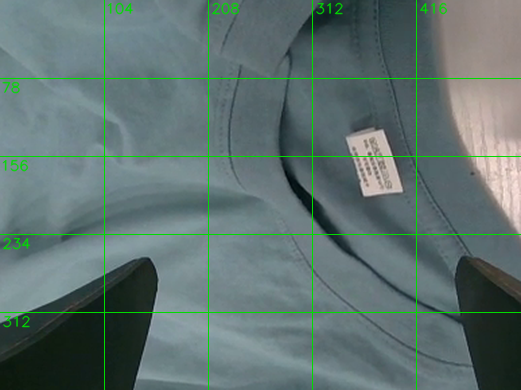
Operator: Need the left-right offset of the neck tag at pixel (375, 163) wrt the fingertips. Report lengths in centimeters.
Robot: right 2.6 cm
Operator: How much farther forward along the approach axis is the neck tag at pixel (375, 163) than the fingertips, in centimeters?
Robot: 5.9 cm
